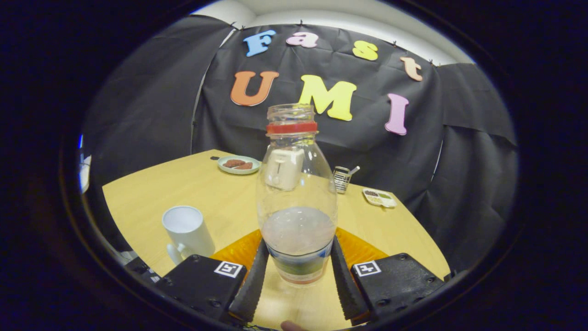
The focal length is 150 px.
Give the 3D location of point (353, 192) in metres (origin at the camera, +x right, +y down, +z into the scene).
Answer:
(0.251, 0.109, 0.652)

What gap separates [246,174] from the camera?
2.072ft

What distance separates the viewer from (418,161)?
2.428ft

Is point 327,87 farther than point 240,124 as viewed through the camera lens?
No

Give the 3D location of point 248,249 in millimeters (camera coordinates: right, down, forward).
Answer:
(-39, 71, 100)

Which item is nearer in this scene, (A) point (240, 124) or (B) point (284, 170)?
(B) point (284, 170)

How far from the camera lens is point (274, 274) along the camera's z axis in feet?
0.671

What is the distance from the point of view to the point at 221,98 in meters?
0.852

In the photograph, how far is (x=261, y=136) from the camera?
86.0cm

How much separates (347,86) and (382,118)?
30.6cm

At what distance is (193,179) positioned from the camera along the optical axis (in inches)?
18.95

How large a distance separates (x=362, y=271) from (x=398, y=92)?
109.9 centimetres

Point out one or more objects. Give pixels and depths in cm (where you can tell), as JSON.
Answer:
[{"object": "handle", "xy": [174, 253]}, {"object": "red neck ring", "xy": [292, 128]}, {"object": "pale wooden table", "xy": [193, 188], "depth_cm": 42.5}]

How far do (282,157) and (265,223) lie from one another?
0.053 meters

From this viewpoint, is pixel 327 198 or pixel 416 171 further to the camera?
pixel 416 171

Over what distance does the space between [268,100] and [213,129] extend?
1.515ft

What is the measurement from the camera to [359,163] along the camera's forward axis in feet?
2.669

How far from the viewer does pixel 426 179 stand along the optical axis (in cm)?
74.9
